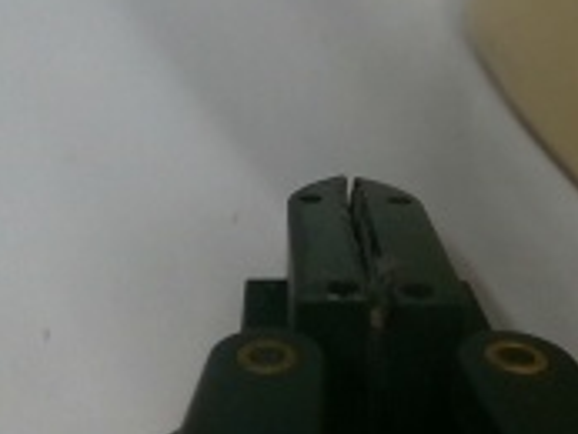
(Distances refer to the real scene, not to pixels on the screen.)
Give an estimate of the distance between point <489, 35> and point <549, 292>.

It comes to 4.4 cm.

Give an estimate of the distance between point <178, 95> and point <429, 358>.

It comes to 7.4 cm.

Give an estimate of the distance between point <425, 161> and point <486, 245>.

It comes to 1.8 cm.

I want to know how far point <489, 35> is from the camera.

Maybe 11.9 cm.

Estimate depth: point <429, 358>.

7.4 cm, roughly.

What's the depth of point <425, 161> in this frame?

About 12.9 cm.

